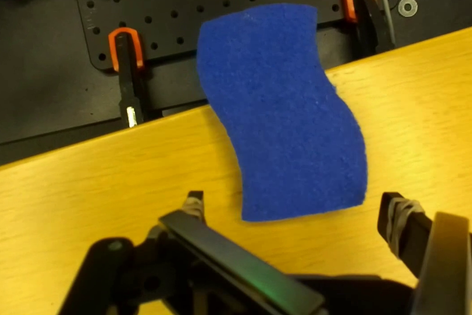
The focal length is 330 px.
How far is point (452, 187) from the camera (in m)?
0.190
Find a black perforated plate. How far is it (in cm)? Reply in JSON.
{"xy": [167, 17], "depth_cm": 31.7}
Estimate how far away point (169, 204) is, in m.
0.191
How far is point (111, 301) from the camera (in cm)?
8.2
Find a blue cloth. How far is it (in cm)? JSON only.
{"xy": [281, 111], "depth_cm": 16.7}
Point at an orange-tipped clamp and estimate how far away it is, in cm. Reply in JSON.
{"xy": [131, 31], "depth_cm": 31.0}
